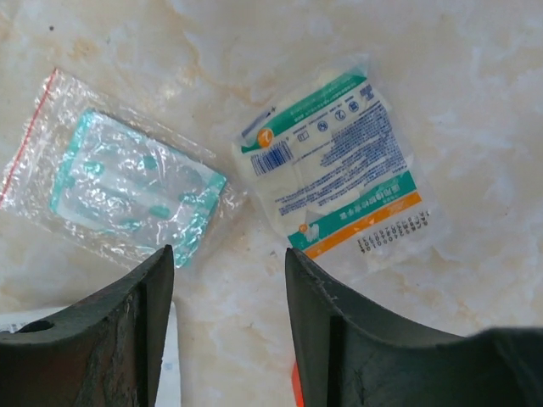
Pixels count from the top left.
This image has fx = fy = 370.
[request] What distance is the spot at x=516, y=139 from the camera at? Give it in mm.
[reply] 225 mm
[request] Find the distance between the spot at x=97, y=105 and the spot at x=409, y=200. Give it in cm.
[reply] 19.0 cm
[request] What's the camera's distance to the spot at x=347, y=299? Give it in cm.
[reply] 9.5 cm
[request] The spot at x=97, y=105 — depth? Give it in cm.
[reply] 19.8 cm
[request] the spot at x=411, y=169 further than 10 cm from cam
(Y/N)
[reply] Y
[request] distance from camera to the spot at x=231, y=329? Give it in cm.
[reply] 24.3 cm
